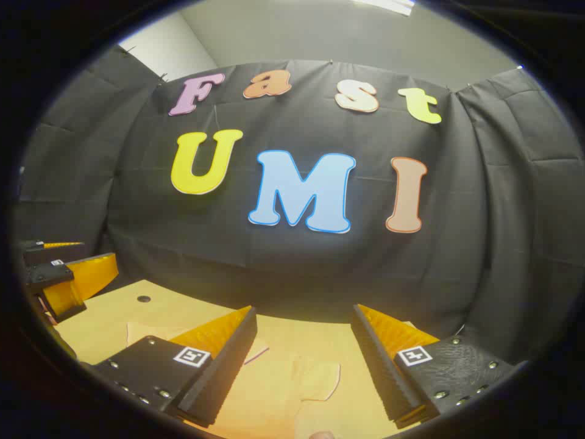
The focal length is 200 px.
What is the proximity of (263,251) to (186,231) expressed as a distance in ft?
1.026

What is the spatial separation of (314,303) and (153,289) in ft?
2.082

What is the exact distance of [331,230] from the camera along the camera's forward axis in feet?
2.016

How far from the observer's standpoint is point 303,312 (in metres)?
0.606

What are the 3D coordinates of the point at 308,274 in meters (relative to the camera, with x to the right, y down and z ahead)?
(0.051, 0.204, 0.612)

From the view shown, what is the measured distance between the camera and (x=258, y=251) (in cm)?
63.0

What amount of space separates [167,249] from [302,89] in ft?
3.058

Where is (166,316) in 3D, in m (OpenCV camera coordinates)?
(-0.401, 0.337, 0.441)

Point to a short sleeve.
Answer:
(319, 381)

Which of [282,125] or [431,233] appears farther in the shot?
[282,125]

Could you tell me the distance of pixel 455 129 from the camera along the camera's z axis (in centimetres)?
56.0

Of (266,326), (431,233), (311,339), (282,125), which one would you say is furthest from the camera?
(282,125)

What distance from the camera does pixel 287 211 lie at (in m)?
0.631

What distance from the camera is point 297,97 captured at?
0.668m

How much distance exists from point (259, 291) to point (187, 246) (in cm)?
32.5

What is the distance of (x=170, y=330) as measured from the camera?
0.382m

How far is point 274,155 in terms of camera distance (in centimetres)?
65.0

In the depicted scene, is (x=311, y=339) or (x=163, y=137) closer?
(x=311, y=339)
